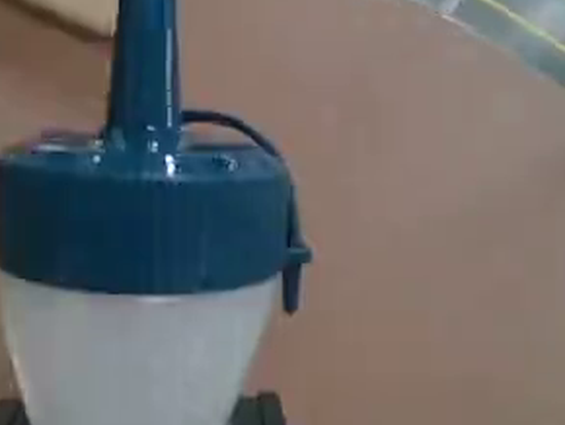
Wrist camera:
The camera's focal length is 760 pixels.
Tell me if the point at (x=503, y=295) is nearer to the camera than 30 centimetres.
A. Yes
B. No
B.
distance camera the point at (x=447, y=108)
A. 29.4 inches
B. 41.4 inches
A.
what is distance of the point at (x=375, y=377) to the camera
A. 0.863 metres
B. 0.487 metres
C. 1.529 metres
B.
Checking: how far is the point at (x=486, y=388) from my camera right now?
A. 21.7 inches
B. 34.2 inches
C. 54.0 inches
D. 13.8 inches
A.
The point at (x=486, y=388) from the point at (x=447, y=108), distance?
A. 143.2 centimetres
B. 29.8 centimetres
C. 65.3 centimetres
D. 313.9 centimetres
B.
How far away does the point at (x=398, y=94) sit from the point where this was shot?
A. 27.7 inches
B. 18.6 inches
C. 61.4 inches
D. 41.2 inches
A.
